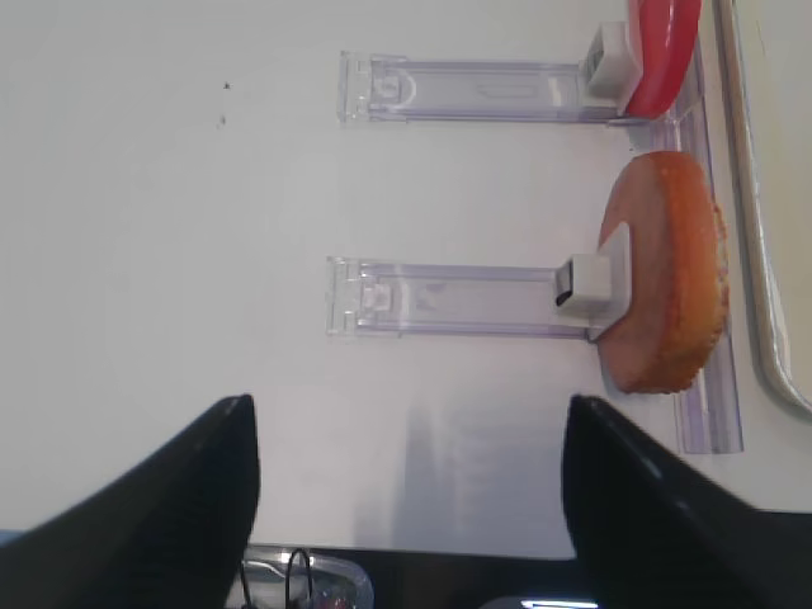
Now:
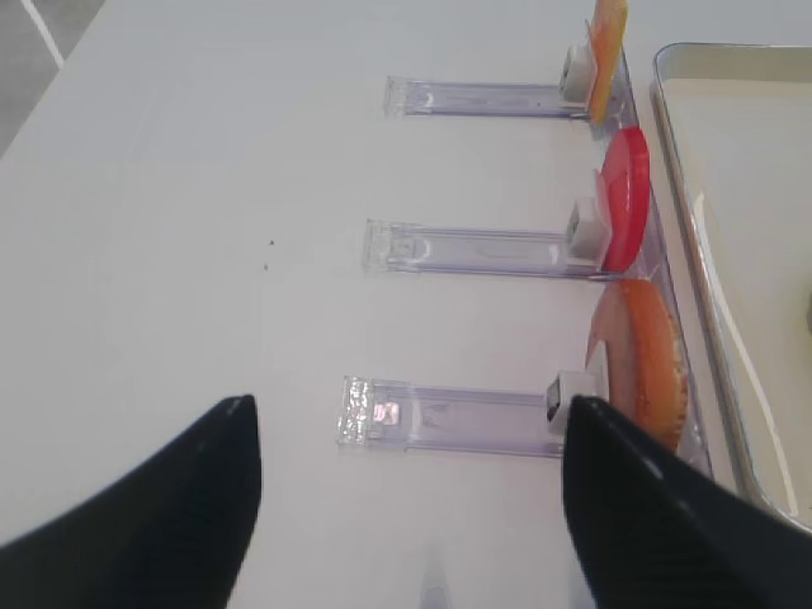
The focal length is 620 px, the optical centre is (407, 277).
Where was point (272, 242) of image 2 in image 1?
[225, 84]
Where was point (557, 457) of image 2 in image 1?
[563, 337]
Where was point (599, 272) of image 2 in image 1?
[621, 115]
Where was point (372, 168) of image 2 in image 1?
out of view
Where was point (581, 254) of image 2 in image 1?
[601, 93]
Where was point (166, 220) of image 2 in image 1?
[93, 59]
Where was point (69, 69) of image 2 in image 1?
out of view
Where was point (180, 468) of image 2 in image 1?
on the gripper
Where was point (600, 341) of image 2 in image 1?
[623, 223]
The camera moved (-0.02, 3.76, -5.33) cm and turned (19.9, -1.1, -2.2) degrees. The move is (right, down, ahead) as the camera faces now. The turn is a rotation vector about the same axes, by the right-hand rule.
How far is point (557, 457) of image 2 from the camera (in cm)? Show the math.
Match in image 1: (563, 337)
Lens distortion: small
Corrected for the turn = (563, 337) rotated by (-19.9, 1.1, 2.2) degrees = (586, 580)
Disparity in y = 580 - 457 = 123 px
Pixels from centre = 580 - 277 = 303 px
Depth = (focal length * move down - pixels from centre * move ahead) / disparity = (620 * 3.76 - 303 * (-5.33)) / 123 = (2331.2 - (-1614.99)) / 123 = 3946.19 / 123 = 32.1 cm
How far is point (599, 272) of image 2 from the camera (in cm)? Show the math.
Match in image 1: (621, 115)
Lens distortion: small
Corrected for the turn = (621, 115) rotated by (-19.9, 1.1, 2.2) degrees = (630, 342)
Disparity in y = 342 - 272 = 70 px
Pixels from centre = 342 - 277 = 65 px
Depth = (focal length * move down - pixels from centre * move ahead) / disparity = (620 * 3.76 - 65 * (-5.33)) / 70 = (2331.2 - (-346.45)) / 70 = 2677.65 / 70 = 38.3 cm
